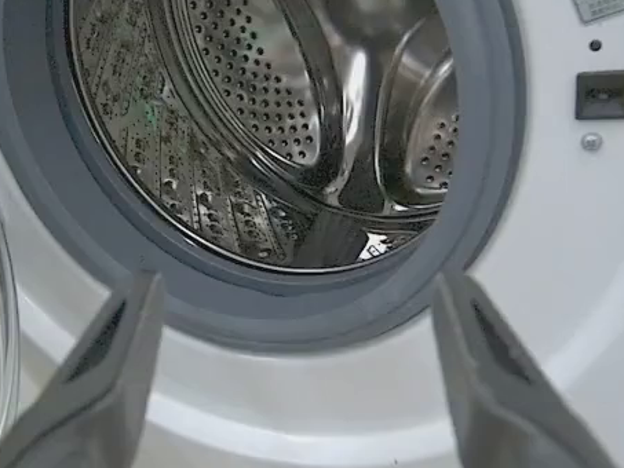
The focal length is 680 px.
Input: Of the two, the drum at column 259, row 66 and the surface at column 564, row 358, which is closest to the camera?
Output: The surface at column 564, row 358 is closer.
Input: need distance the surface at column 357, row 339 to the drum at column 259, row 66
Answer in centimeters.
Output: approx 41.7 centimeters
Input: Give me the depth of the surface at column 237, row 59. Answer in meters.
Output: Estimated at 0.735 meters.
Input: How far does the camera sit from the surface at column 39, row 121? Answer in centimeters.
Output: I'd say 45.1 centimeters.
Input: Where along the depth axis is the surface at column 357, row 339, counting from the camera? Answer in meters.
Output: The surface at column 357, row 339 sits about 0.416 meters away.
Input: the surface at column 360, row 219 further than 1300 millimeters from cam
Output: No
